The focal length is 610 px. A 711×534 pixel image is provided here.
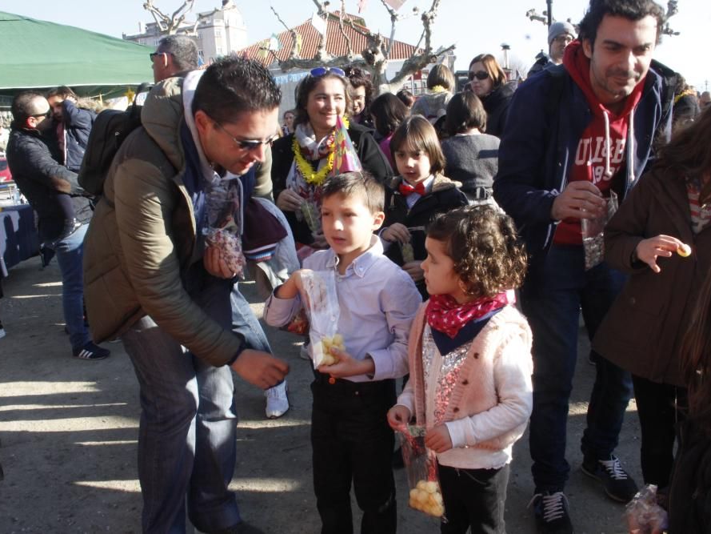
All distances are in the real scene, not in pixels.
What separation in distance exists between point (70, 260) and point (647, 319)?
446 centimetres

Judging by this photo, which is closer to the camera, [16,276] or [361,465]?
[361,465]

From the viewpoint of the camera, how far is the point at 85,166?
215 centimetres

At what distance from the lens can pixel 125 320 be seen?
2.16m

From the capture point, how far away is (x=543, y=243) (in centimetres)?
248

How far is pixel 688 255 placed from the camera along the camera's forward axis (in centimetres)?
200

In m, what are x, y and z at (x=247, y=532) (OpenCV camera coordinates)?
(-0.46, 1.13, 2.61)

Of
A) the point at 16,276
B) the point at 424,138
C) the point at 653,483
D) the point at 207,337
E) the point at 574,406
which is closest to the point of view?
the point at 207,337

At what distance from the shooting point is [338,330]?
2243 millimetres

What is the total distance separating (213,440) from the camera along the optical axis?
2.51 meters

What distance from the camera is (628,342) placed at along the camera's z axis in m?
2.28

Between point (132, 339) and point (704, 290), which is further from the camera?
point (132, 339)

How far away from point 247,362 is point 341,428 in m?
0.43

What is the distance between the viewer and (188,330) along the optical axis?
209cm

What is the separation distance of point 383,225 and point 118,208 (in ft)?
5.13

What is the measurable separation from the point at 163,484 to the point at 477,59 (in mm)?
4237

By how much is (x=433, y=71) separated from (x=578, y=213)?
4238 millimetres

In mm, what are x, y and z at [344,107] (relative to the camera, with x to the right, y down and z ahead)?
(-66, -930, 3578)

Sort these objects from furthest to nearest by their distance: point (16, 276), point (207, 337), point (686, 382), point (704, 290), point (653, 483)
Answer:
point (16, 276) → point (653, 483) → point (207, 337) → point (686, 382) → point (704, 290)

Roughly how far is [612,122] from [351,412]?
1.53 metres

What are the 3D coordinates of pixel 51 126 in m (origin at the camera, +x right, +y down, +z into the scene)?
(-2.74, -1.27, 5.47)

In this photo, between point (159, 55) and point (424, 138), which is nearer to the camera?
point (424, 138)

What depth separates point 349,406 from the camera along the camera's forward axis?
2.23 metres
